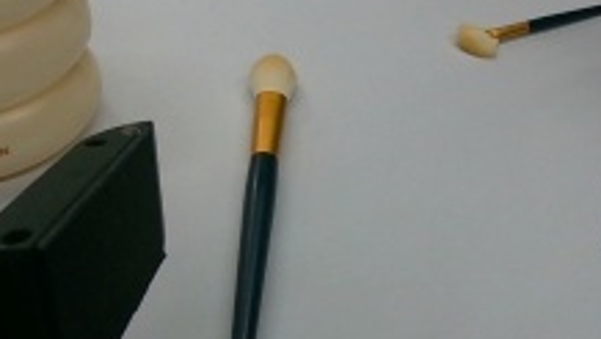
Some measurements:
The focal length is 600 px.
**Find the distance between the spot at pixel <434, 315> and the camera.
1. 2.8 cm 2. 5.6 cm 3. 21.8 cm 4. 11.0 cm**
3.

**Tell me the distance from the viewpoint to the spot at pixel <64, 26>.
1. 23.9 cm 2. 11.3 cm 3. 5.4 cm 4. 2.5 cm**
1.

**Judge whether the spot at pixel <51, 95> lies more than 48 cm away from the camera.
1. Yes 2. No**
2.

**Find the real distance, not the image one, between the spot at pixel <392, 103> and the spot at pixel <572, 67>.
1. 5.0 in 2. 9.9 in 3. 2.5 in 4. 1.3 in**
1.

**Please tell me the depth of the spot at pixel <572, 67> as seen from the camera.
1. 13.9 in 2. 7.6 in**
1.

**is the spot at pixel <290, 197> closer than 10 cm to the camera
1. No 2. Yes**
1.

